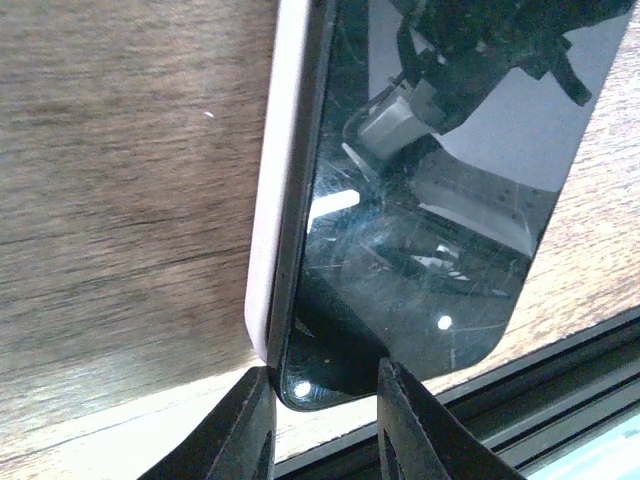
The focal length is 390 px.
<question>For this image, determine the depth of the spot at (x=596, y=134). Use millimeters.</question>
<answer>The camera is 119 millimetres from the spot at (x=596, y=134).</answer>
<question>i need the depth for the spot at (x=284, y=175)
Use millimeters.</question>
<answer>That's 76 millimetres.</answer>
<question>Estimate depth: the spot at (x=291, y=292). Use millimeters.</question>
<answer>Estimated at 78 millimetres.</answer>
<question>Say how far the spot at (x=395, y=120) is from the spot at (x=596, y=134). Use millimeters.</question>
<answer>roughly 86 millimetres</answer>
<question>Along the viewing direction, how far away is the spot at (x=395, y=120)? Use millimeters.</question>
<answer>I'd say 72 millimetres.</answer>
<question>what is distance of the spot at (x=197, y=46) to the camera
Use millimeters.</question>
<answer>About 68 millimetres from the camera.</answer>
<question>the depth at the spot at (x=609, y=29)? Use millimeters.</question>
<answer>86 millimetres, roughly.</answer>
